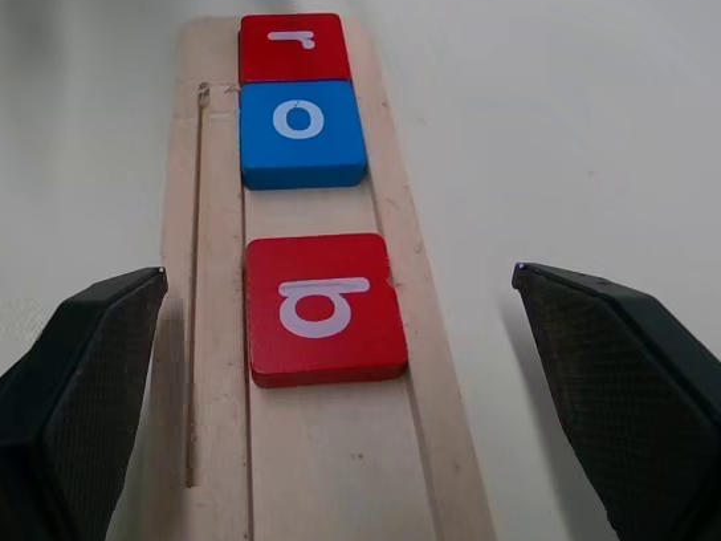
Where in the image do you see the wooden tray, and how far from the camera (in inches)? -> (310, 448), 4 inches
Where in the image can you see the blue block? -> (300, 133)
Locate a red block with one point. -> (324, 306)
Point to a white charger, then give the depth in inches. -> No white charger in this image
